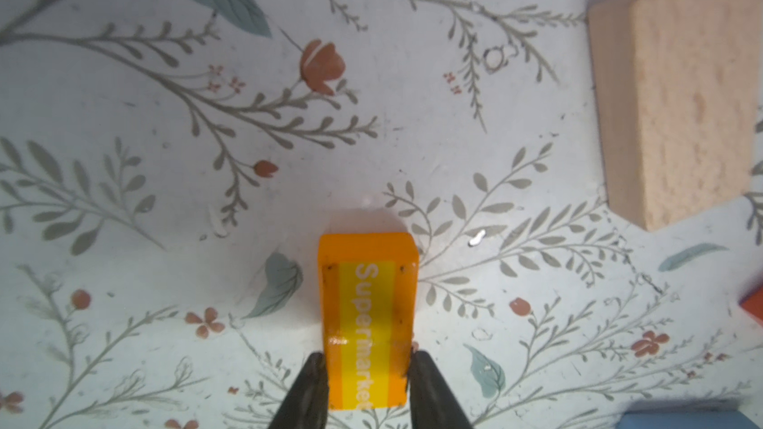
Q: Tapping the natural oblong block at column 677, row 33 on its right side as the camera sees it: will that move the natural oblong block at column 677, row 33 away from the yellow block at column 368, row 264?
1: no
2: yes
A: 1
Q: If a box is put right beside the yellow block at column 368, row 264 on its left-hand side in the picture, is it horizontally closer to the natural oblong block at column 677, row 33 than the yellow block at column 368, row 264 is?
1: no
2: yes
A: 1
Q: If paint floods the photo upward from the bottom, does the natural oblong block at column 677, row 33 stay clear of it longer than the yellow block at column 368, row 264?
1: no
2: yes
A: 2
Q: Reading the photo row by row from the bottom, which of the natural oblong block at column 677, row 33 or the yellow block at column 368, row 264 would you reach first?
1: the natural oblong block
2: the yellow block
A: 2
